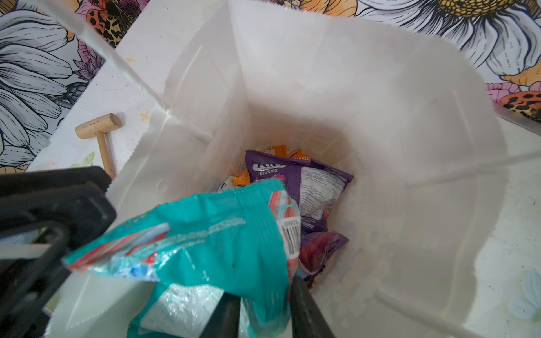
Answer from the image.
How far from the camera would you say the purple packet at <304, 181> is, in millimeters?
Close to 210 millimeters.

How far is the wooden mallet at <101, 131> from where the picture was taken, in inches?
It's 14.7 inches away.

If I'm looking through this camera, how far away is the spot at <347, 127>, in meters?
It's 0.177 meters away.

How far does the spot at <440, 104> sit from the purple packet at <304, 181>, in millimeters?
125 millimeters or so.

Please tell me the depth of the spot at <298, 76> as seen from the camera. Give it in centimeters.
It's 13.5 centimeters away.

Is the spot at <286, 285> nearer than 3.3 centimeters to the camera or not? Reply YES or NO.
NO

